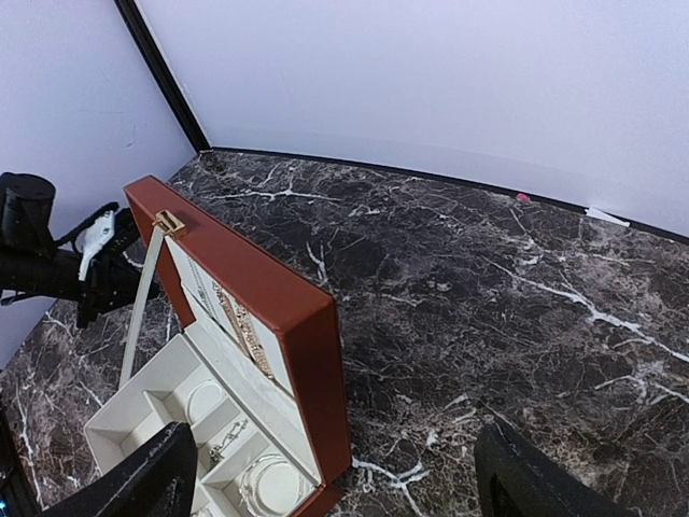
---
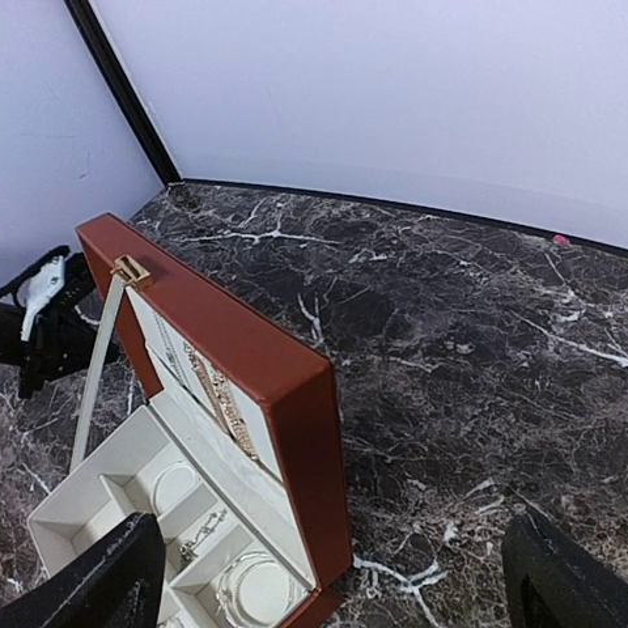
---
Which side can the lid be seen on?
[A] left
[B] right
[A] left
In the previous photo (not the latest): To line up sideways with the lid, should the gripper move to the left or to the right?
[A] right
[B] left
[B] left
